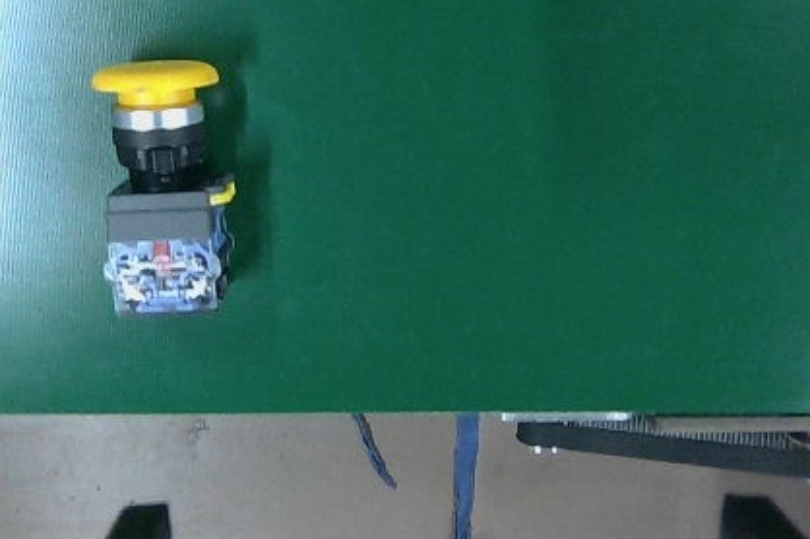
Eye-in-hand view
The side-to-side move that centers the gripper on the yellow-capped button located at 148,84 is 0.08 m left.
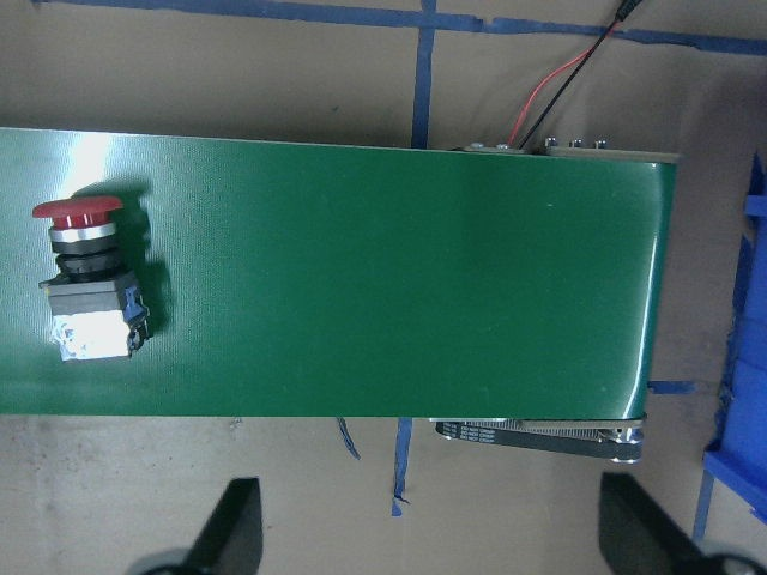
The side-to-side move that centers the gripper on the red button is 0.16 m left.
